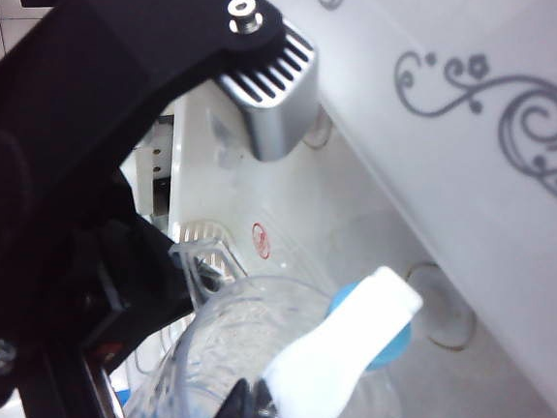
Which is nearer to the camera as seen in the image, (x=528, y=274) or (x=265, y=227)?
(x=528, y=274)

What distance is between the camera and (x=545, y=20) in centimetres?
6.8

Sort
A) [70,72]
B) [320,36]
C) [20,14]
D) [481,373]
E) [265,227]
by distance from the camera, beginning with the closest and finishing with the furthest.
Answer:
[70,72]
[320,36]
[481,373]
[265,227]
[20,14]

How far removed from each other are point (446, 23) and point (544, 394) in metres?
0.07

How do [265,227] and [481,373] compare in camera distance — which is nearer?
[481,373]

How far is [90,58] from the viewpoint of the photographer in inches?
3.75

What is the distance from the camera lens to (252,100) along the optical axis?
9.1 centimetres

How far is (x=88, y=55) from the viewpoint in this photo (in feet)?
0.31

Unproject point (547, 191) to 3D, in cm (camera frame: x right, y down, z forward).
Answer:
(4.6, -0.3, 7.4)

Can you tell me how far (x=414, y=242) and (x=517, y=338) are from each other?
0.08 m

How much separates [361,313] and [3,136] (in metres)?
0.09

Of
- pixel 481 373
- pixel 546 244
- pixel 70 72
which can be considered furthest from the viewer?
pixel 481 373

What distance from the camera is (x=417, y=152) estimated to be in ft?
0.32

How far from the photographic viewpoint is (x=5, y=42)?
54.28 inches

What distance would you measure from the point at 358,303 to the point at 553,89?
0.06m

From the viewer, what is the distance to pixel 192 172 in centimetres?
32.2

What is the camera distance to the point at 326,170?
0.21 meters

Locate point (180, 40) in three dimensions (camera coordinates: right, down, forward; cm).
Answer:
(-2.0, -3.4, 9.0)

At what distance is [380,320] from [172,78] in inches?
2.89

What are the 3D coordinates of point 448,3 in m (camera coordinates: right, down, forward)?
(0.032, -0.039, 0.083)

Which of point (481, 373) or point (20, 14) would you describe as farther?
point (20, 14)

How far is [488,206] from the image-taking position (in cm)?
8.5

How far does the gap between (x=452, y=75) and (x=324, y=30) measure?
0.04 m
